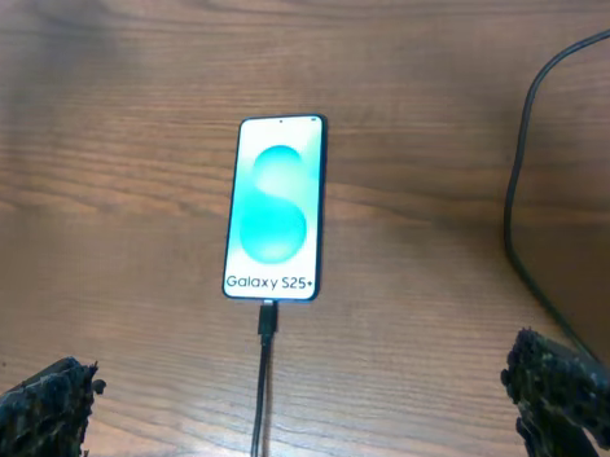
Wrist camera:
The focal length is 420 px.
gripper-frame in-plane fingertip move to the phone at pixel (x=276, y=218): left 0.2 in, then down 2.4 in
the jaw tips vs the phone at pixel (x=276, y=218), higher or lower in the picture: lower
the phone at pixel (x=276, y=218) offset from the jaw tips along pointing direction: 9.5 in
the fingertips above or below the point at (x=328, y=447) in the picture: above
